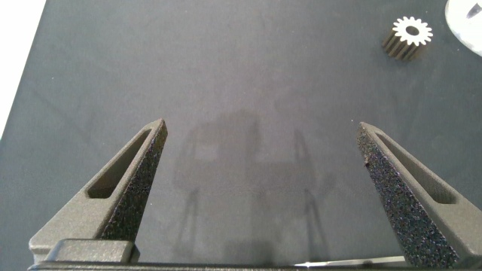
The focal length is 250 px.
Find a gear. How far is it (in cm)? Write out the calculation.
Pixel: (407, 38)
Opposite edges: (394, 26), (420, 51)
Apparent size = sqrt((420 - 394)^2 + (51 - 26)^2) = 36 px
Actual size ≈ 3.9 cm
Depth = focal length * actual size / apparent size = 250 * 3.9 / 36 = 27.1 cm
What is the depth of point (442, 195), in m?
0.082
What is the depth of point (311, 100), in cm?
26.4
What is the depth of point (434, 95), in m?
0.264
